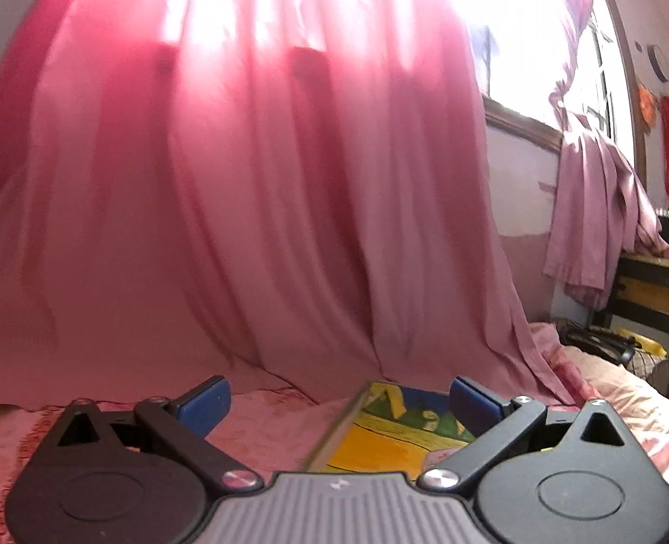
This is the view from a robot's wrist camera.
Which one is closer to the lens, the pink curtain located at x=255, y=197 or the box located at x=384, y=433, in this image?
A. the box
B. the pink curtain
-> A. the box
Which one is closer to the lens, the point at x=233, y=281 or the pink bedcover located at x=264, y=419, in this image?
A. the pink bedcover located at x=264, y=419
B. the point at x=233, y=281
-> A. the pink bedcover located at x=264, y=419
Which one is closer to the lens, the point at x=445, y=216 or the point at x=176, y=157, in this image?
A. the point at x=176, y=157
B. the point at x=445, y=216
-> A. the point at x=176, y=157
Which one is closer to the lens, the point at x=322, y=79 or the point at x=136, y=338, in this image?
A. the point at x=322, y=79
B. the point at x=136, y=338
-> B. the point at x=136, y=338
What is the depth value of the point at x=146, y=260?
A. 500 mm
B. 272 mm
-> A. 500 mm
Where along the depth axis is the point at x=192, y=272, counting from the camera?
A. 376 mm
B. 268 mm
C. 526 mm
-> C. 526 mm
